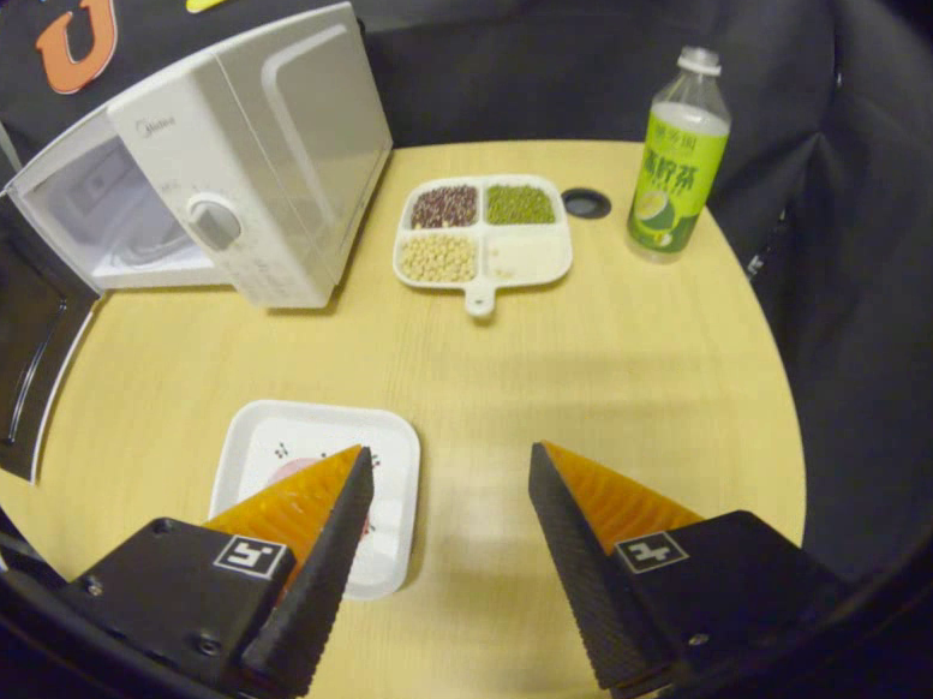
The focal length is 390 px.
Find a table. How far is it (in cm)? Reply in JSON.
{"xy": [623, 368], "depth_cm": 25.8}
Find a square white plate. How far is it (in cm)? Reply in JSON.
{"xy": [393, 489], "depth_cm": 22.7}
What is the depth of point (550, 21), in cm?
37.9
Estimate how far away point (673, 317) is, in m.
0.275
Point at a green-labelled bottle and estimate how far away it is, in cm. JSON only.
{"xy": [681, 156], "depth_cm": 21.5}
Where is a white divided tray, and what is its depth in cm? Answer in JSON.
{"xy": [485, 239], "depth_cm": 34.6}
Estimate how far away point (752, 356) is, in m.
0.236
